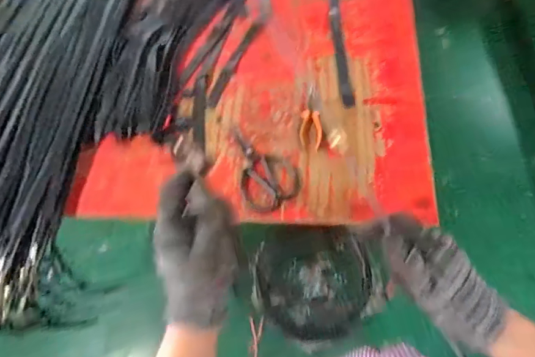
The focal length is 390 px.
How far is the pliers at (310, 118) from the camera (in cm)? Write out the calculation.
Edges: (309, 87), (318, 151)
True size across the view ≈ 13.8 cm
Size in the image = √((318 − 309)² + (151 − 87)²) = 65 px
Distance from the camera = focal length × true size / size in the image = 390 × 13.8 / 65 = 82.8 cm
